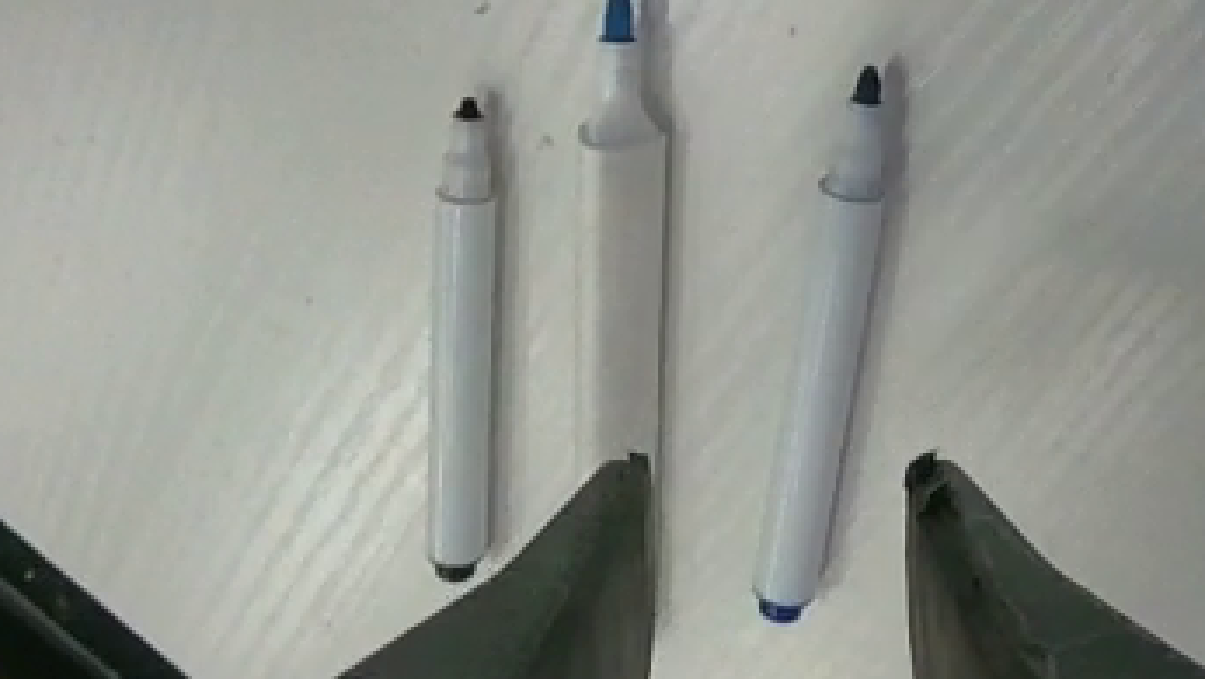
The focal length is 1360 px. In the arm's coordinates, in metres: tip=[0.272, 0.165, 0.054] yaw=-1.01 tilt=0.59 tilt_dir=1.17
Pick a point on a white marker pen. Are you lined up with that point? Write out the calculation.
White marker pen: pixel (809, 461)
Spot straight below the gripper: (899, 323)
Gap right in the image ≈ -0.012 m
Gap up in the image ≈ -0.023 m
Image right, in the arm's axes = (cos(yaw), sin(yaw)) = (cos(-1.01), sin(-1.01)) = (0.532, -0.847)
Image up, in the arm's axes = (-sin(yaw), cos(yaw)) = (0.847, 0.532)
Move = gap right * image right + gap up * image up = -0.012 * (0.532, -0.847) + (-0.023) * (0.847, 0.532) = (-0.026, -0.002) m
Goal = tip + move = (0.272, 0.165) + (-0.026, -0.002) = (0.246, 0.163) m
Distance to move = sqrt((-0.026)^2 + (-0.002)^2) = 0.026 m
Lined up (within 0.02 m)? 0.026 >= 0.02, so no
